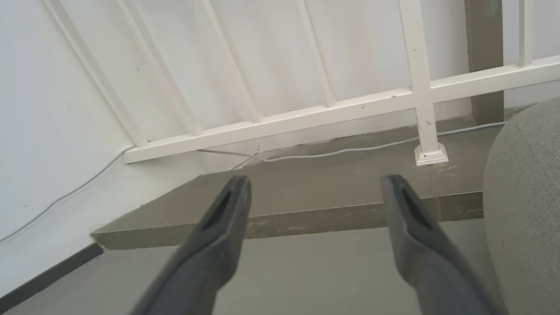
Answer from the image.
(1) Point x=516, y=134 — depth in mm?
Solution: ~366 mm
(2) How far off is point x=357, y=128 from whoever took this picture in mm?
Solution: ~1000 mm
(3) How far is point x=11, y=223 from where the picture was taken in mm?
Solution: ~933 mm
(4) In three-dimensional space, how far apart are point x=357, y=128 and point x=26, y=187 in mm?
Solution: ~936 mm
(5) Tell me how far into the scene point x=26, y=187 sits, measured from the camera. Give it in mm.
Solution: ~923 mm
